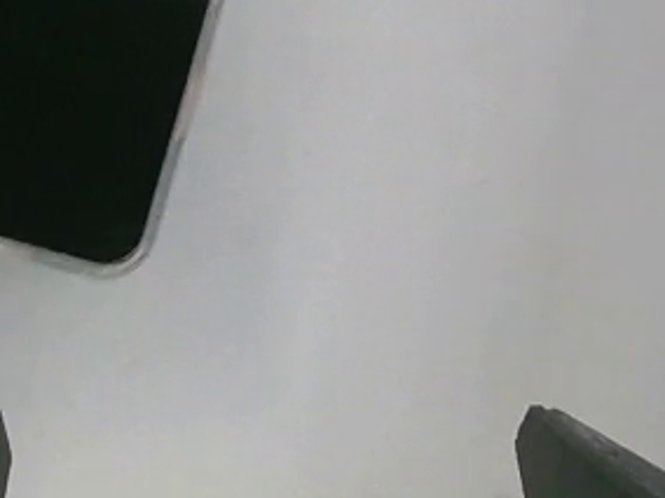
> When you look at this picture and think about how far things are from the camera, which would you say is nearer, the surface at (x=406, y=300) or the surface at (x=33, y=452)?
surface at (x=33, y=452)
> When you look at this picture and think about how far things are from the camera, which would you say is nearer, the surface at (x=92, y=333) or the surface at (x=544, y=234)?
surface at (x=92, y=333)
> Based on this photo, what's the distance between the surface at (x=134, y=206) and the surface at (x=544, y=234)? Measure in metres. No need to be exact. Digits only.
0.14
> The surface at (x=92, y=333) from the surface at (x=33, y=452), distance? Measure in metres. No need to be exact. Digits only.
0.04
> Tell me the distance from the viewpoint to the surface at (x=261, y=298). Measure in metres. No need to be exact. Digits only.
0.27
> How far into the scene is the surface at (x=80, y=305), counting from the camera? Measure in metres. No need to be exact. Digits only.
0.25
